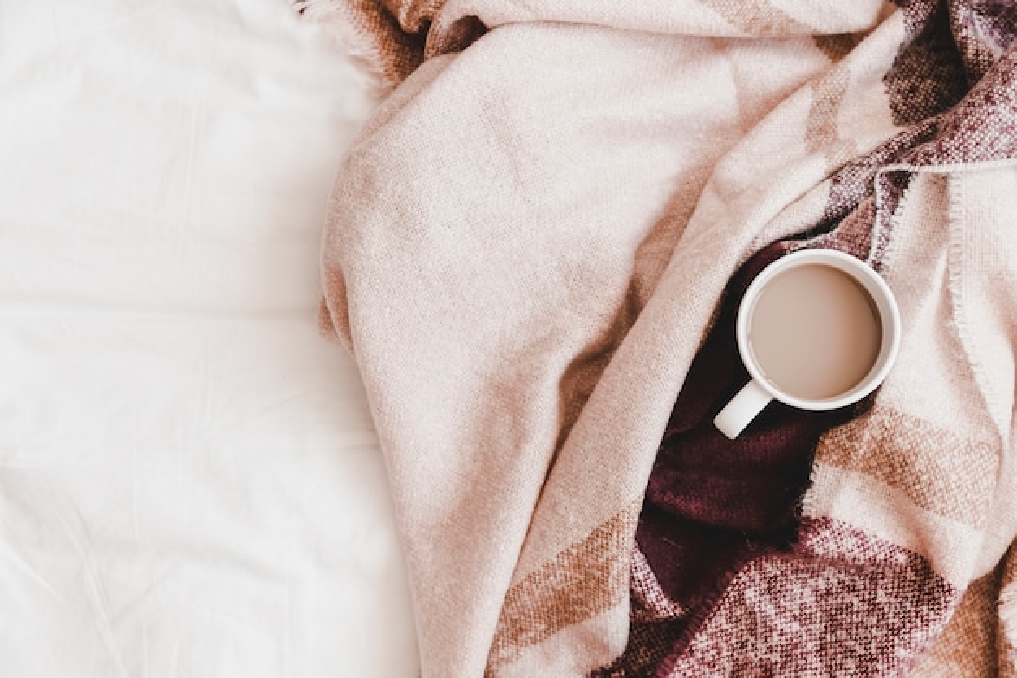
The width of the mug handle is 15 mm.
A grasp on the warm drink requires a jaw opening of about 72 mm.
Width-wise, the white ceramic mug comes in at 86 mm.
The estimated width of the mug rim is 85 mm.
